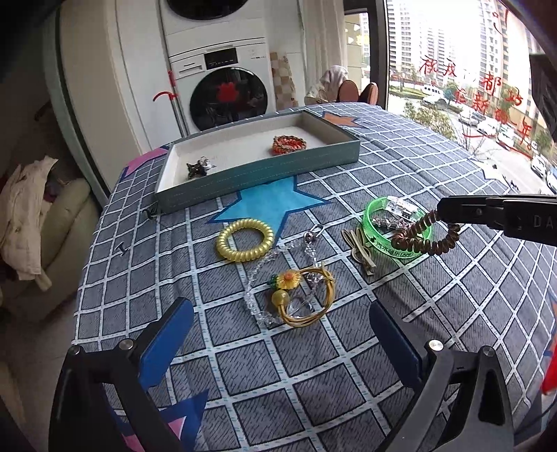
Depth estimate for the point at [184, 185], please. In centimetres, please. 23.8 centimetres
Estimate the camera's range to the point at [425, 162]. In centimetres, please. 29.3 centimetres
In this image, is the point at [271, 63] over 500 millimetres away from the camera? yep
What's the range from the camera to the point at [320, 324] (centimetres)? 14.5 centimetres
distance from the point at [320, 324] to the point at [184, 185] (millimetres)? 214 millimetres
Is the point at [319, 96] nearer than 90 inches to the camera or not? yep
